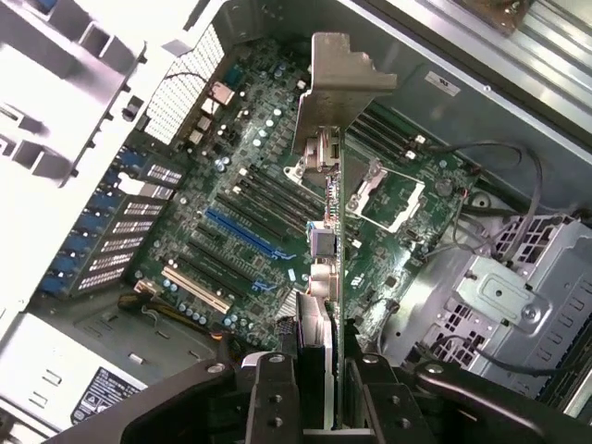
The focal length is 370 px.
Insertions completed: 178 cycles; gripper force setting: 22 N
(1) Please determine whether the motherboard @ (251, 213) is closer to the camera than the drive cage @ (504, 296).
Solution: no
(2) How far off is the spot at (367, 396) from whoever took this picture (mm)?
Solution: about 87 millimeters
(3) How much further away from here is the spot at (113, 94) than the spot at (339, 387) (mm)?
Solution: about 311 millimeters
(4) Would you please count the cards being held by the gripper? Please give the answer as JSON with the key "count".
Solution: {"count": 1}
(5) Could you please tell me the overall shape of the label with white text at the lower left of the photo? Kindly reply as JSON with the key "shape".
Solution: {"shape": "rectangular"}
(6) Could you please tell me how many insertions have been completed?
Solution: 178 cycles
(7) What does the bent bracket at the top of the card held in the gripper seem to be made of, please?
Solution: Metal
